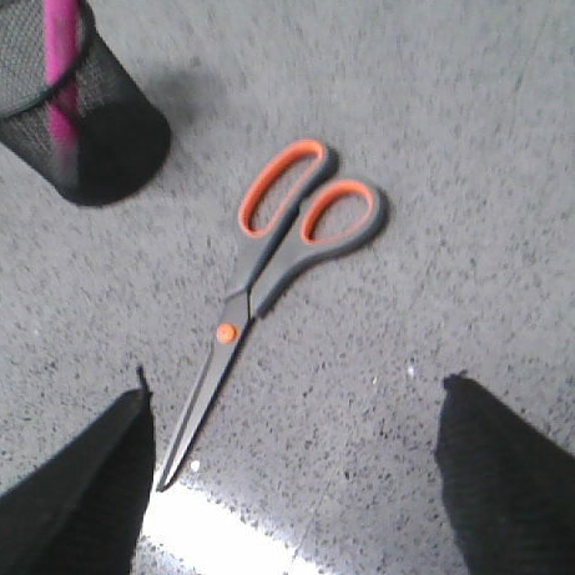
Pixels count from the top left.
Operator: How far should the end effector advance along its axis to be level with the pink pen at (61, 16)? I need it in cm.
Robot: Approximately 23.3cm.
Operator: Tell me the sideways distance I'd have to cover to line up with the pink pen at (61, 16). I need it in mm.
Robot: Left by 116mm.
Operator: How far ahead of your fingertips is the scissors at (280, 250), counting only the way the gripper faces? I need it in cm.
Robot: Approximately 20.1cm.
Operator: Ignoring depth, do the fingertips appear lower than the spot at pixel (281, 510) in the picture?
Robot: No.
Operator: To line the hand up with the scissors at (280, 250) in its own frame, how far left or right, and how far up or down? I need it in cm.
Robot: Left by 0.8cm, down by 3.4cm.
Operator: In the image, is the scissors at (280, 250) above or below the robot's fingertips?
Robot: Above.
